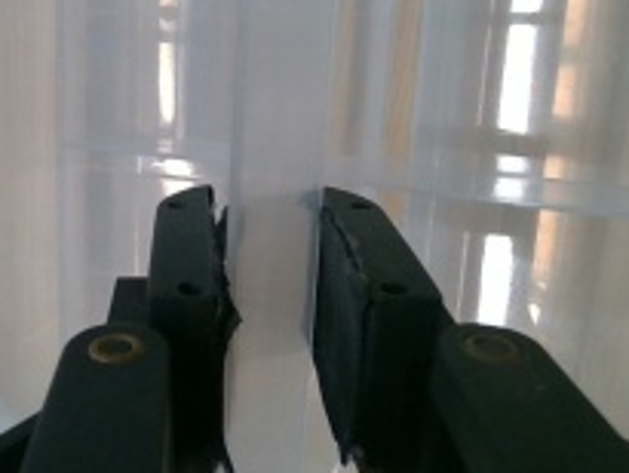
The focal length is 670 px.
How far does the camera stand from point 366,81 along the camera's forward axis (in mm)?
274

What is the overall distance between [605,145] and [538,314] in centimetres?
6.5

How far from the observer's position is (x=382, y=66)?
270 mm

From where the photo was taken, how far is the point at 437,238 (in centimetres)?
27.6

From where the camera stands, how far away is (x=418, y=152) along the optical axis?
0.891 ft

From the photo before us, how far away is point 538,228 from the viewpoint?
10.24 inches

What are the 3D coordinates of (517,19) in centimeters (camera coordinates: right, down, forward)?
(7.0, -7.7, 24.8)

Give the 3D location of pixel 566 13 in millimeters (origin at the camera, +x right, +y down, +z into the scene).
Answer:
(84, -77, 242)

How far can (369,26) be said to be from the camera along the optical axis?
0.27 m

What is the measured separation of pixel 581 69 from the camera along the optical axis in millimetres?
244

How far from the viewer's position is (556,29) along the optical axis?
24.4 cm

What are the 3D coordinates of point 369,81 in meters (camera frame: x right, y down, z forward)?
(0.021, -0.063, 0.273)

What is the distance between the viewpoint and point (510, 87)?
25.4 centimetres
